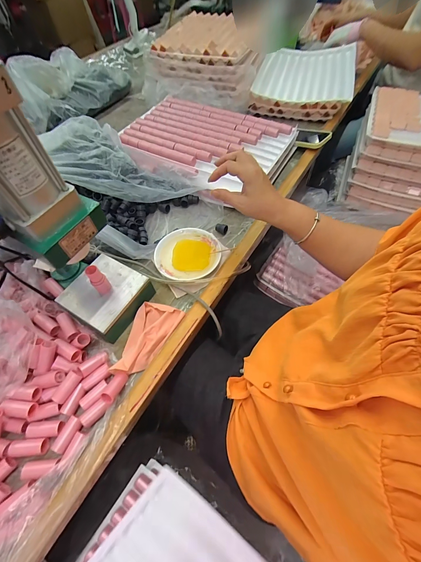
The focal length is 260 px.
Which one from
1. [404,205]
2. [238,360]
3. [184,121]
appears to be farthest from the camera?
[404,205]

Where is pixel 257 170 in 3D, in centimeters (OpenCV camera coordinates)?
(7.2, -16.9, 39.0)

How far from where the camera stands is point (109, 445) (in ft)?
1.146

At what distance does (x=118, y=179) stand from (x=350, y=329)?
530mm

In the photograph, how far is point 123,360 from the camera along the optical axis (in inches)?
16.01

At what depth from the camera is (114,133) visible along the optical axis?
60.3 centimetres

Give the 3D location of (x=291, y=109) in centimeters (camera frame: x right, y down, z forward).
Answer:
(25.9, -54.9, 82.0)

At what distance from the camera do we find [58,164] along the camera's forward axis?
0.550 metres

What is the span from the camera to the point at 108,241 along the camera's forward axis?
50.7 cm

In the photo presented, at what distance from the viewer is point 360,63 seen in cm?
106.3

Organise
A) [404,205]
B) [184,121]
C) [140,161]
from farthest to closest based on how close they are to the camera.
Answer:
1. [404,205]
2. [184,121]
3. [140,161]

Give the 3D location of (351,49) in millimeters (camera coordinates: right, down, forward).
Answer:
(533, -876, 969)

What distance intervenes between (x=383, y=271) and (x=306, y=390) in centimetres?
13.9

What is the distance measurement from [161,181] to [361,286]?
0.494 m

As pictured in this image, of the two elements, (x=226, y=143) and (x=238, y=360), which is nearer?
(x=238, y=360)

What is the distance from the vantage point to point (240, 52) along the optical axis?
29.04 inches

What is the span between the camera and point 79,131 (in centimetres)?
58.8

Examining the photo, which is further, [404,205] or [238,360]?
[404,205]

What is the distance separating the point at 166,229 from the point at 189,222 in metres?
0.055

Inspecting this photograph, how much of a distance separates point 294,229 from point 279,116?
68.6 centimetres

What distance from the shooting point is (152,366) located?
0.404 metres

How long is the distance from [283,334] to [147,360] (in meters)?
0.229
